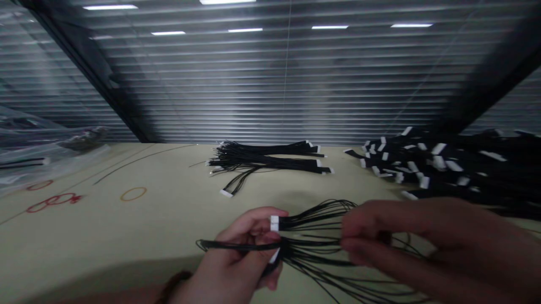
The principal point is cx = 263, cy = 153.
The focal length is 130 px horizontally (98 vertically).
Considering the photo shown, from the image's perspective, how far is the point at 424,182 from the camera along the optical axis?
27.3 centimetres

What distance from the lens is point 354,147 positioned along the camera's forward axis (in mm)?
443

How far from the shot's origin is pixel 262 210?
0.485 feet

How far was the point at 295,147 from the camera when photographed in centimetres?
44.5

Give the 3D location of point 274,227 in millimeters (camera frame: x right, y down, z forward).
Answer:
(11, 102, 139)

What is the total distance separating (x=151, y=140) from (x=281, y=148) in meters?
0.52

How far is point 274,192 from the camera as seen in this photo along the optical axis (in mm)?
278

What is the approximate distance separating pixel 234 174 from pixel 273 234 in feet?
0.75

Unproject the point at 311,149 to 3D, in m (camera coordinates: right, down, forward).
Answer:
(0.157, -0.017, 0.436)

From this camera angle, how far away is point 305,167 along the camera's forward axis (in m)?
0.36

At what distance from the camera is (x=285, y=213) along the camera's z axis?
0.477ft

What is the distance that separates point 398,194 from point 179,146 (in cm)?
62.0

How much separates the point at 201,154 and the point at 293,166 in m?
0.28

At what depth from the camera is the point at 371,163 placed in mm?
355

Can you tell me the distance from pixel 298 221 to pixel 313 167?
233 mm

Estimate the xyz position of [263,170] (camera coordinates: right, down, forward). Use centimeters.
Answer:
(0.1, 6.1, 34.7)

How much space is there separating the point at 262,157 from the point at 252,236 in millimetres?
270

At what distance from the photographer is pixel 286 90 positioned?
0.54 m
